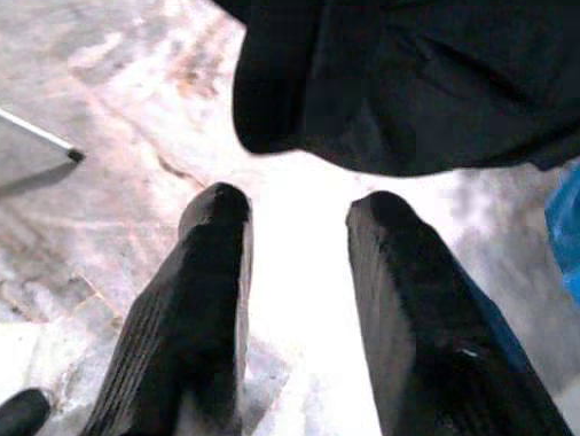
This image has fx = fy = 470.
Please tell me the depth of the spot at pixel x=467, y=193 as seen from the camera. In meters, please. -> 1.106 m
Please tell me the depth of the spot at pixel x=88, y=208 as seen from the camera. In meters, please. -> 0.911 m
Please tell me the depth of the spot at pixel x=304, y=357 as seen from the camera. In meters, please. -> 0.824 m
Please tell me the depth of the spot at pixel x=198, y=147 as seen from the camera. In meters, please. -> 1.036 m
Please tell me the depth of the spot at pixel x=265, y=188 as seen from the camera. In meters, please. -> 1.005 m
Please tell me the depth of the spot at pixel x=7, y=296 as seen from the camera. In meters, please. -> 0.794 m
